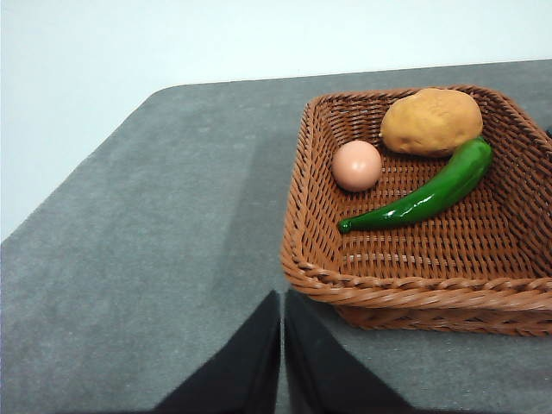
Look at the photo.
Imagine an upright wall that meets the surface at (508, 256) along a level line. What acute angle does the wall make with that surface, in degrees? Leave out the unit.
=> 88
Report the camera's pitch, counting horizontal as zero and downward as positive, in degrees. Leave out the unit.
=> 34
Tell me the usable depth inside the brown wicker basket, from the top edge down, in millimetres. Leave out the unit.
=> 53
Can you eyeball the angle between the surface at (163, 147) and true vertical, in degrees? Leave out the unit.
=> 90
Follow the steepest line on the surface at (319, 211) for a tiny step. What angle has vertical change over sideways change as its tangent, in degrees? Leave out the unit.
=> 67
